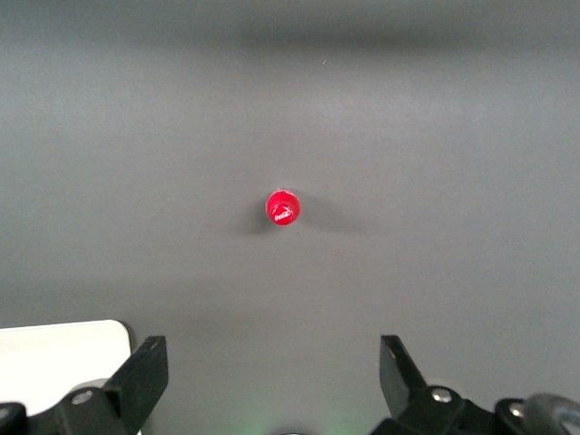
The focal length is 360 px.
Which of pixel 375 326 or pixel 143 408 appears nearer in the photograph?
pixel 143 408

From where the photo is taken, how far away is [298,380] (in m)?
0.698

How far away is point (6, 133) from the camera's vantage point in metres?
0.619

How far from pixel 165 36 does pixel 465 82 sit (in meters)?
0.516

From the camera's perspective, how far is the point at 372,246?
0.663 meters

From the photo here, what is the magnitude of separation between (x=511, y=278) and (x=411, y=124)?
351mm

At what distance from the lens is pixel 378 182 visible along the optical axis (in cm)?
64.6

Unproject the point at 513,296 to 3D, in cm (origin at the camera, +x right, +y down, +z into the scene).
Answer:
(42.6, 15.1, 68.0)

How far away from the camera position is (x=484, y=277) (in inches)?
26.56

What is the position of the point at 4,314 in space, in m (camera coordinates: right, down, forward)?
(-0.530, 0.180, 0.668)

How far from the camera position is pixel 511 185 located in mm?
648

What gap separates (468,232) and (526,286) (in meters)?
0.159

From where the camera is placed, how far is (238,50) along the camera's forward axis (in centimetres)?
60.4

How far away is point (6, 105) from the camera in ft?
2.007

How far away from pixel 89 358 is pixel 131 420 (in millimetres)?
681

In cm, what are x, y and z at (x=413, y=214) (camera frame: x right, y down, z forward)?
(22.4, -0.6, 65.6)

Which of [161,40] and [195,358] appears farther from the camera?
[195,358]

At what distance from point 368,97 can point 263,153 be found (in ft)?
0.676

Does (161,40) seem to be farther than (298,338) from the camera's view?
No

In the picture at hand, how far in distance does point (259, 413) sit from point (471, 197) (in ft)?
1.896

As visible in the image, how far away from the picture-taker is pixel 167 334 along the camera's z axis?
679mm
